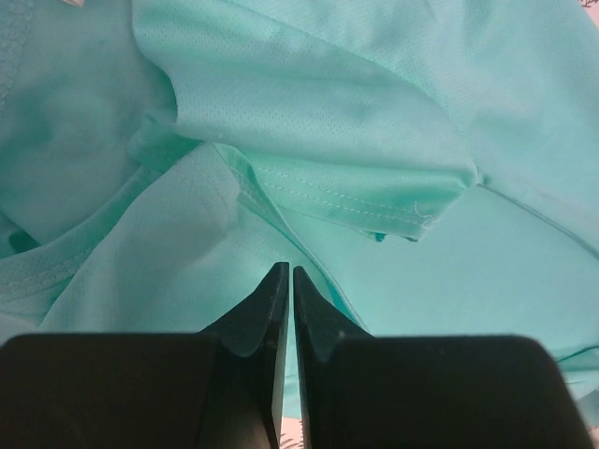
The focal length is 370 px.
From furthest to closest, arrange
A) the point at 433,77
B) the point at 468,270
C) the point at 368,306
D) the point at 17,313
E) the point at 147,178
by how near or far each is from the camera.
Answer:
the point at 468,270
the point at 368,306
the point at 433,77
the point at 147,178
the point at 17,313

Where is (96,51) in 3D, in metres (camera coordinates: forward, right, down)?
(0.132, -0.071, -0.064)

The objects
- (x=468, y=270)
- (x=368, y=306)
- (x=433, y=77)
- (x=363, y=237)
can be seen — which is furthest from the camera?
(x=468, y=270)

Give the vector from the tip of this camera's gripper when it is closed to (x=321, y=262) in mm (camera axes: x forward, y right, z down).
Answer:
(41, 16, 0)

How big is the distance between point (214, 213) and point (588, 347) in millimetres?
412

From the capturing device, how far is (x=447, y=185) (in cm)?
18.6

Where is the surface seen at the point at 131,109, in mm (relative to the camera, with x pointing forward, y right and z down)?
(143, -63, -46)

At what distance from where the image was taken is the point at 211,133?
0.111 metres

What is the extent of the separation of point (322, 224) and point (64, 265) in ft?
0.383

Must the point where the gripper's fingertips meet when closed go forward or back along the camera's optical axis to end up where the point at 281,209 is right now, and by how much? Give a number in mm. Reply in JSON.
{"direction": "forward", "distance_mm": 27}

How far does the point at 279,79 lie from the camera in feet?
0.390

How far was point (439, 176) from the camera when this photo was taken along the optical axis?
7.15 inches

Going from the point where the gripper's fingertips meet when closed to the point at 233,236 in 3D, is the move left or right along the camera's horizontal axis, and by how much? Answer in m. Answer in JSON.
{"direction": "left", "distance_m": 0.025}

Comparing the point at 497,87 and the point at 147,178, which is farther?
the point at 497,87

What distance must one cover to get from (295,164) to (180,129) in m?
0.066

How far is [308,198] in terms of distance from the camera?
175 millimetres

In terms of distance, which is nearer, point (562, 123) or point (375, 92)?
point (375, 92)

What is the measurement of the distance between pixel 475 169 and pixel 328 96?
103 mm

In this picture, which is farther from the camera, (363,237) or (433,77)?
(363,237)

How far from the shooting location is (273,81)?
4.61 inches

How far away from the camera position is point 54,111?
134 mm

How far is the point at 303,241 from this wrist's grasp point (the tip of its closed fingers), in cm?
4.1

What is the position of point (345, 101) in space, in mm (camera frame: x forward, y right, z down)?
(128, 19, -44)

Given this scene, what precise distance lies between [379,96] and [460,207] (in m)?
0.118

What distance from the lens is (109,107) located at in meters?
0.140

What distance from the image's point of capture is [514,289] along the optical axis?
27.9cm

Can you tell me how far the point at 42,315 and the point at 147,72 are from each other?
9.7 cm
